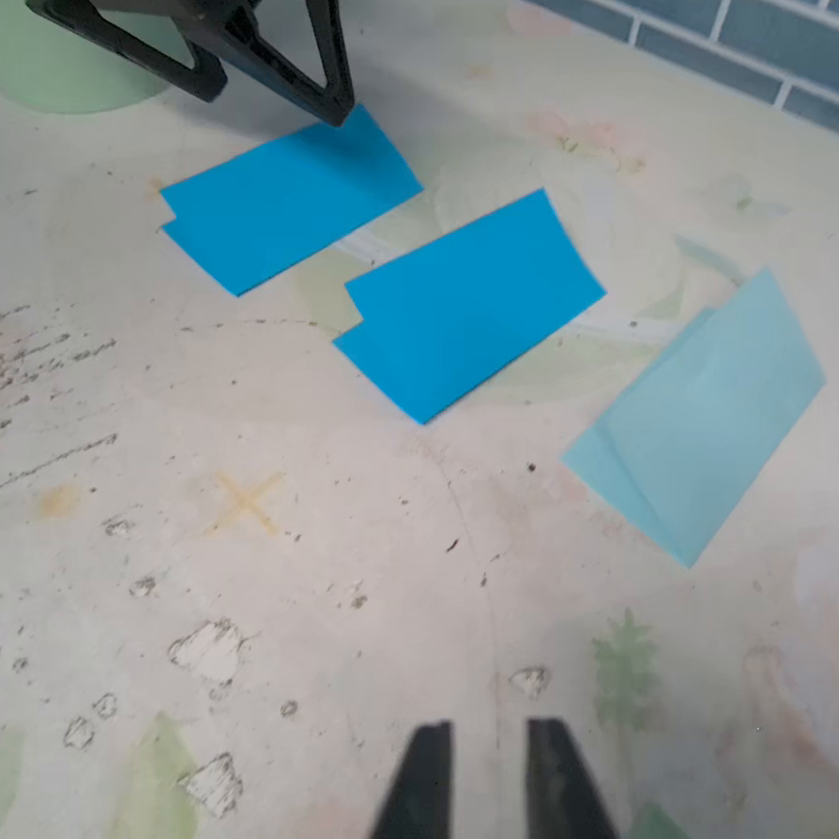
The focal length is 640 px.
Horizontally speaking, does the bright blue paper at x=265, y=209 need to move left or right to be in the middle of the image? right
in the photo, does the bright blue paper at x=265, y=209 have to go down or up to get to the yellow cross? down
